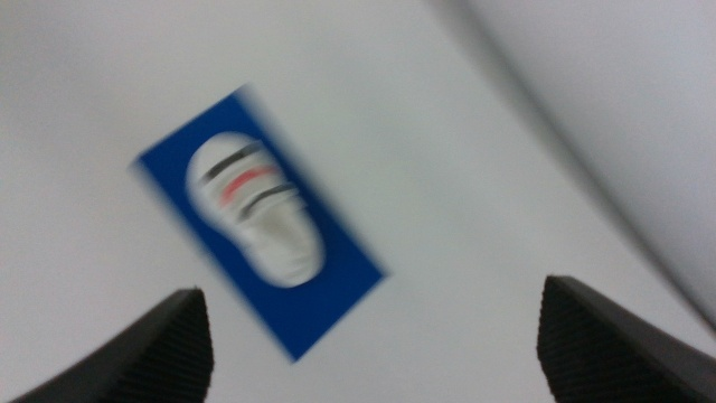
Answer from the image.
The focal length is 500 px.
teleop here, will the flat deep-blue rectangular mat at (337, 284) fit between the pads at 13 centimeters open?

yes

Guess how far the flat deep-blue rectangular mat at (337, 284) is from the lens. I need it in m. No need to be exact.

0.38

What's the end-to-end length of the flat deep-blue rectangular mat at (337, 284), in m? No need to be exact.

0.19

